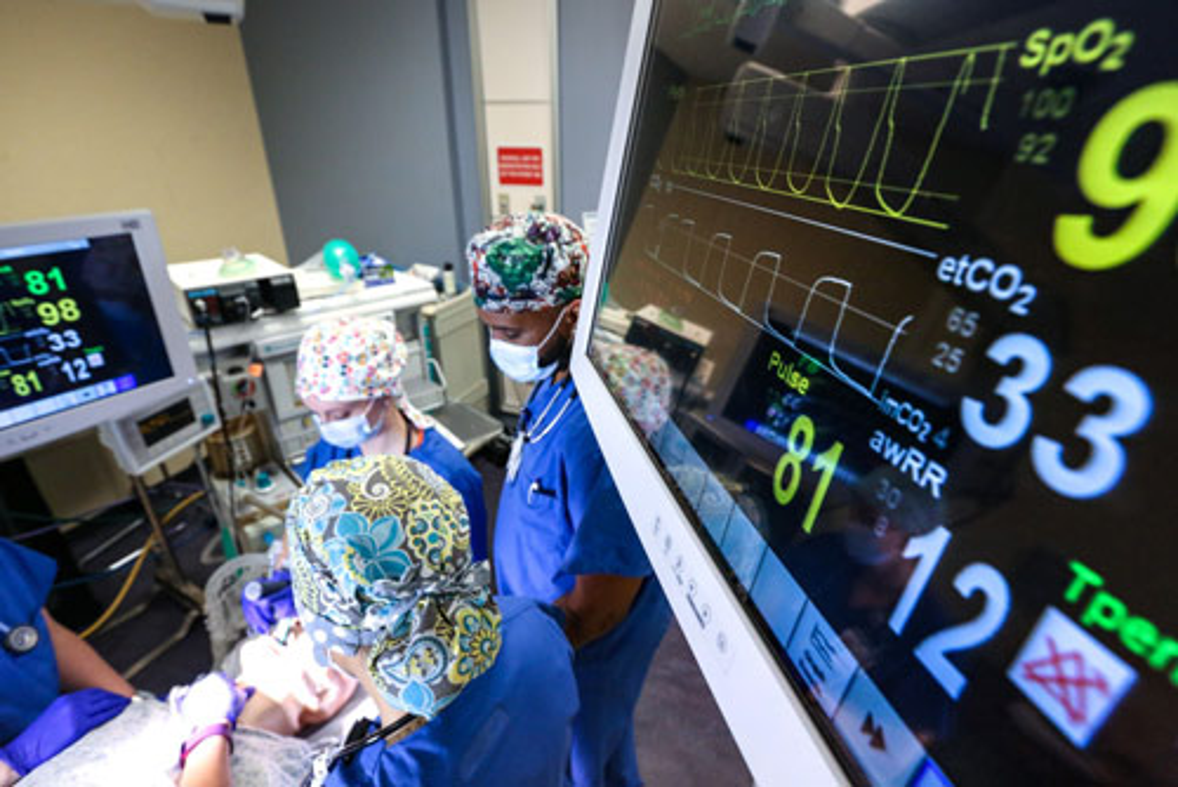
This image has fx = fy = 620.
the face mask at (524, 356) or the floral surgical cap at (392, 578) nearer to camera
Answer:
floral surgical cap
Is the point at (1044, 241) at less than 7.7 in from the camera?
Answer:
Nope.
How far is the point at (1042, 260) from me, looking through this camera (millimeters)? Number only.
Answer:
335
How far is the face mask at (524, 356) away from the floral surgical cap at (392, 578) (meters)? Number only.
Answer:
0.456
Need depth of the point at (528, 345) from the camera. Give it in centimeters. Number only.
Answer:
103.8
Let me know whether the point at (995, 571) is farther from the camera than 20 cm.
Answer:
Yep.
